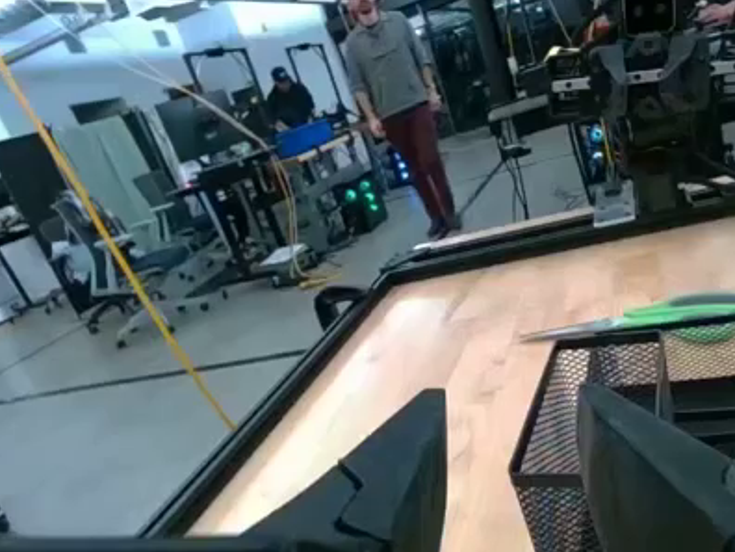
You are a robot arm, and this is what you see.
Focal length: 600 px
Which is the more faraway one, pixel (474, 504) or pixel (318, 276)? pixel (318, 276)
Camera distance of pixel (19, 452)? 312 centimetres
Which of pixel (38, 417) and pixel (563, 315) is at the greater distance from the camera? pixel (38, 417)
